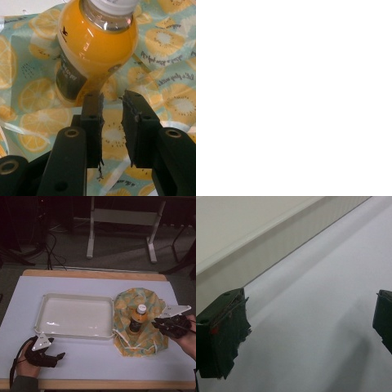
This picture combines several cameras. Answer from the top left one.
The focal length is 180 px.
Depth reading at the bottle at pixel x=97, y=45?
1: 21 cm
2: 12 cm

2

What is the distance between the point at x=136, y=60 and the cloth at pixel x=184, y=61, measured point to point?
1: 14 cm
2: 7 cm
3: 27 cm
4: 52 cm

2

Tell me how far it is between the bottle at pixel x=97, y=45 and the point at x=184, y=136.
1: 2 cm
2: 8 cm
3: 15 cm
4: 4 cm

2

Which one is farther, camera-wise: the point at x=22, y=108 or the point at x=136, y=60?
1: the point at x=136, y=60
2: the point at x=22, y=108

1

